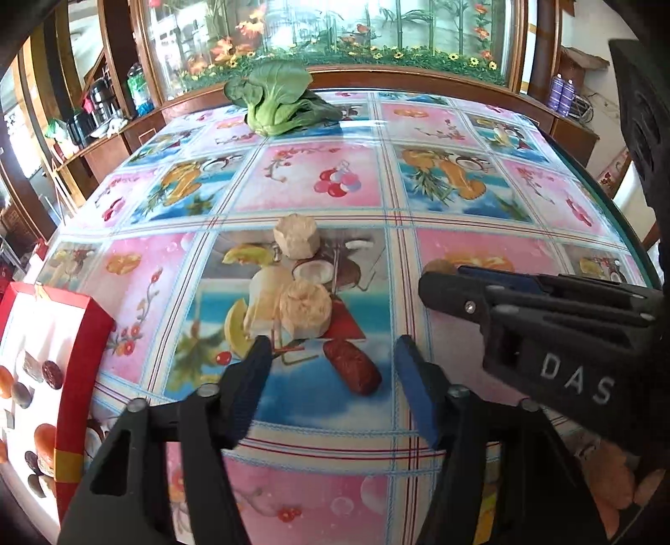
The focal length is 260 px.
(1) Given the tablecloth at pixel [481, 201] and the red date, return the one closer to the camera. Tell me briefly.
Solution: Closer: the red date
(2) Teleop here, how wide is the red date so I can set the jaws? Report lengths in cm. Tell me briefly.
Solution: Maybe 1.6 cm.
